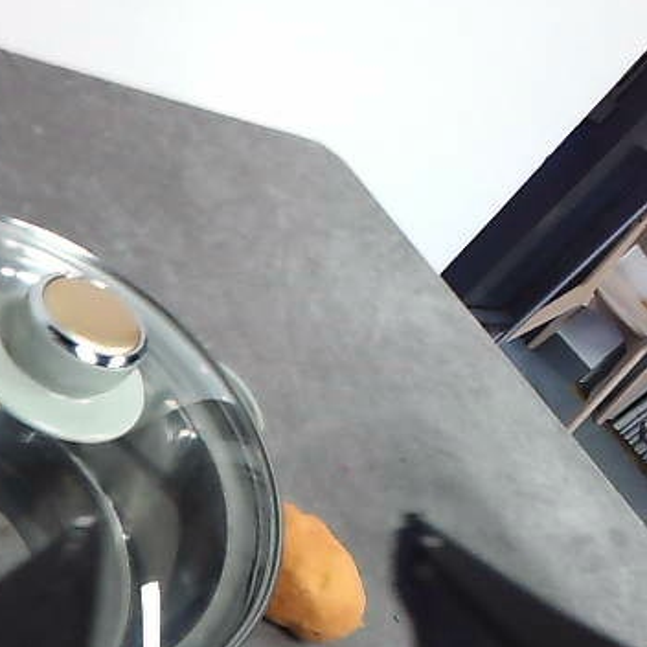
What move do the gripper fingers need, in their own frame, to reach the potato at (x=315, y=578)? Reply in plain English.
3.8 cm right, 21.5 cm down and 30.8 cm forward from the fingertips.
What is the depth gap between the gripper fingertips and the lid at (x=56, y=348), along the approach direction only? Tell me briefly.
Something like 14.8 cm.
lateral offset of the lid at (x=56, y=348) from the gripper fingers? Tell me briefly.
Just about 6.5 cm left.
